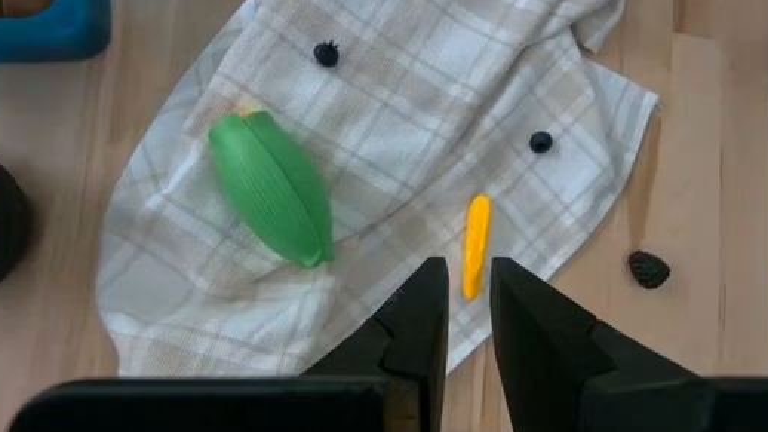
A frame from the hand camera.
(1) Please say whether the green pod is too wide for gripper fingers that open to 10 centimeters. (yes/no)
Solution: no
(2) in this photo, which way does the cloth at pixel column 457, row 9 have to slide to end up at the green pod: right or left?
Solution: left
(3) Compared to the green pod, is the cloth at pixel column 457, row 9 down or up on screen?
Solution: up
